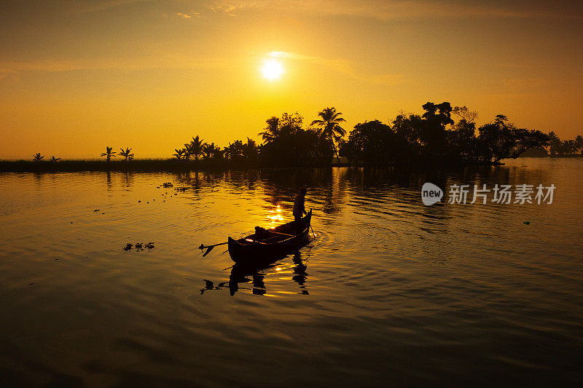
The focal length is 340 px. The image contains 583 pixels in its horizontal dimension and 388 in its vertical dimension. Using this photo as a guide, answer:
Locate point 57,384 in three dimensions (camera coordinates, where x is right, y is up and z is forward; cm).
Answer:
(-474, -386, 685)

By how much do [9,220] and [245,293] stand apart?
74.9 feet

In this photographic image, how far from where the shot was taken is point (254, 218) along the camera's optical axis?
25.8m

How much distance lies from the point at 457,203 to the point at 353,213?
1240 cm

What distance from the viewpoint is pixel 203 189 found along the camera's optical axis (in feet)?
154

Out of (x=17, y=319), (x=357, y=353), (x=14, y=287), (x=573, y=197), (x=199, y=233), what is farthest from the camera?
(x=573, y=197)

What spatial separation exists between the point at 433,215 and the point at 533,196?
803 inches

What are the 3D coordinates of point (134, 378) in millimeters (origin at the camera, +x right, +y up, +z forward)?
(-3242, -3806, 6996)

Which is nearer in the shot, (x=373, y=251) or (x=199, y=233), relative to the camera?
(x=373, y=251)

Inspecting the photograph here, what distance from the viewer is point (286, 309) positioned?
10.2 metres

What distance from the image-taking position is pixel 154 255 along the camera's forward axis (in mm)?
15711

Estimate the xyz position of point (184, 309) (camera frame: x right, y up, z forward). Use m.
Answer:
(-3.23, -3.48, 10.18)

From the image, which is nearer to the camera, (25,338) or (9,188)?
(25,338)

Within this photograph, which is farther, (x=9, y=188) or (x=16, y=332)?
(x=9, y=188)

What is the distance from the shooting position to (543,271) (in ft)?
43.6

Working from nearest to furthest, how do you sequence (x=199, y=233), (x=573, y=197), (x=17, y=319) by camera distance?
(x=17, y=319), (x=199, y=233), (x=573, y=197)

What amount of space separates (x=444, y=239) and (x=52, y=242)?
21103 millimetres

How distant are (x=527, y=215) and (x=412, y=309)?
20927 millimetres

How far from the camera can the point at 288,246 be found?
15.7m

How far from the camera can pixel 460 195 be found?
1521 inches

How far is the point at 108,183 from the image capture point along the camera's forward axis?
56.1 m

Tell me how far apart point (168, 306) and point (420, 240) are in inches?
527

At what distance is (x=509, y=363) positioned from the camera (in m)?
7.41
